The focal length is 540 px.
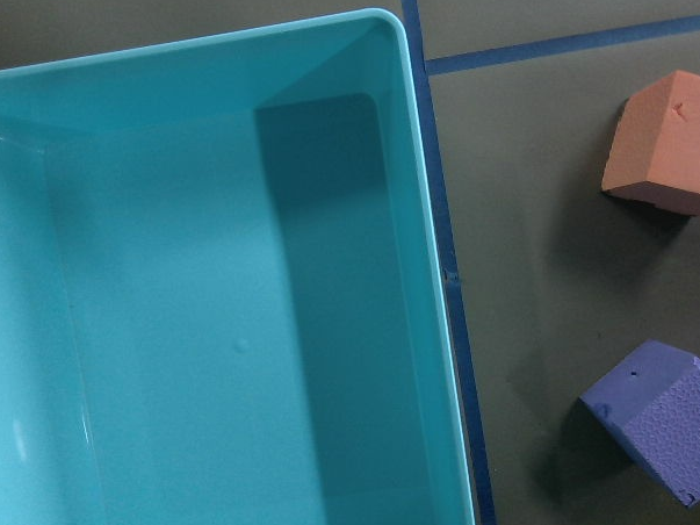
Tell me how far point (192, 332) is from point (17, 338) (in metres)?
0.10

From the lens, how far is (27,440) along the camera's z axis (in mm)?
308

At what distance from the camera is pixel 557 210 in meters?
0.35

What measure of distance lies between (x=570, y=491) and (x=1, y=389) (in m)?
0.35

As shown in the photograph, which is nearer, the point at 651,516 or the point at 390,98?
the point at 390,98

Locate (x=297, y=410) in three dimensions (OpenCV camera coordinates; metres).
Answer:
(-0.035, 0.098, 0.357)

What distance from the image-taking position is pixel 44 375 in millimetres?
331

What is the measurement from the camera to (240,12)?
34.7 centimetres

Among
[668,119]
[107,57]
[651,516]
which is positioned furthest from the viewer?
[651,516]

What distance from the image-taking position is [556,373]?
13.98 inches

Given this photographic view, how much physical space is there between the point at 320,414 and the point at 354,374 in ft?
0.11

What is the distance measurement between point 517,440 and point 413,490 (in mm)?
76

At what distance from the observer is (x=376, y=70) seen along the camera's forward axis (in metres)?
0.30

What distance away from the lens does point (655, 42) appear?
34.4 cm

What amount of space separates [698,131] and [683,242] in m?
0.09

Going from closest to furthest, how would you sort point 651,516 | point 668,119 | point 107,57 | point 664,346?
point 107,57, point 668,119, point 664,346, point 651,516

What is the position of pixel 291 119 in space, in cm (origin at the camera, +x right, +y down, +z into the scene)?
(-3.7, -9.2, 34.8)

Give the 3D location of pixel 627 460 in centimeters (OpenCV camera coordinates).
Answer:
(18.4, 13.1, 35.7)

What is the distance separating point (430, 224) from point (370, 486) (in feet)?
0.66

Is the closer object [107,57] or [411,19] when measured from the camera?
[107,57]

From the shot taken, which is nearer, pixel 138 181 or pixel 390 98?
pixel 390 98

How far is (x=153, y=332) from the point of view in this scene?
14.02 inches

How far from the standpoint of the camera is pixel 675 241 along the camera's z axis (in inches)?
13.77
